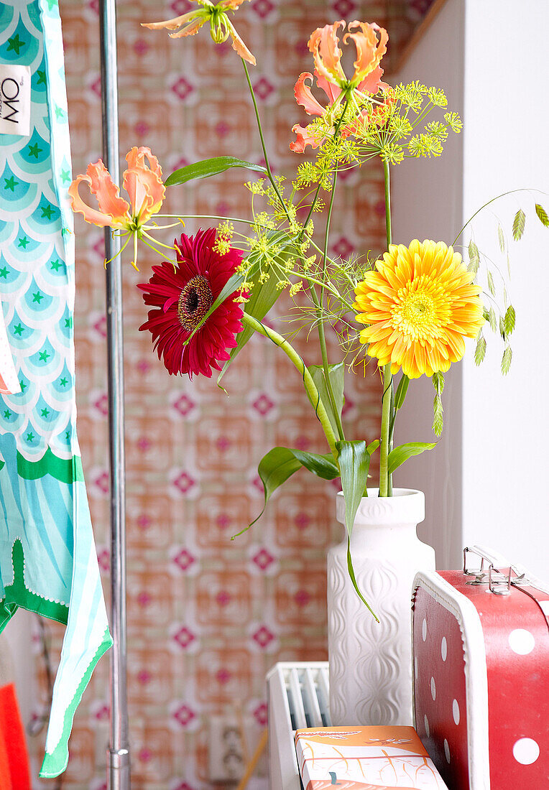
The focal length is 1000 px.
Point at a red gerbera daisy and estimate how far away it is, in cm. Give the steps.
Location: (192, 305)
Edge pixels: (190, 378), (199, 230)
Apparent size = √((199 − 190)² + (378 − 230)²) = 148 px
Physical size ≈ 12.3 cm
Depth = focal length × physical size ÷ apparent size = 1000 × 12.3 ÷ 148 = 83.1 cm
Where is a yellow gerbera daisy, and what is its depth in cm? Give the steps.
Location: (418, 308)
Edge pixels: (408, 376), (429, 242)
Apparent size = √((429 − 408)² + (376 − 242)²) = 136 px
Physical size ≈ 10.6 cm
Depth = focal length × physical size ÷ apparent size = 1000 × 10.6 ÷ 136 = 77.9 cm
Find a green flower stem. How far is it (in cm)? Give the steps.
Location: (323, 286)
Edge pixels: (339, 436), (346, 100)
Apparent size = √((346 − 339)² + (436 − 100)²) = 336 px
Physical size ≈ 29.6 cm
Depth = focal length × physical size ÷ apparent size = 1000 × 29.6 ÷ 336 = 88.1 cm
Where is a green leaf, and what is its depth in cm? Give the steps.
Location: (256, 298)
Edge pixels: (219, 385), (282, 231)
Apparent size = √((282 − 219)² + (385 − 231)²) = 166 px
Physical size ≈ 14.3 cm
Depth = focal length × physical size ÷ apparent size = 1000 × 14.3 ÷ 166 = 86.1 cm
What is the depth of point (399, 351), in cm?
77.4
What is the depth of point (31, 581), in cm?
85.9
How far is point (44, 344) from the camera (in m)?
0.850
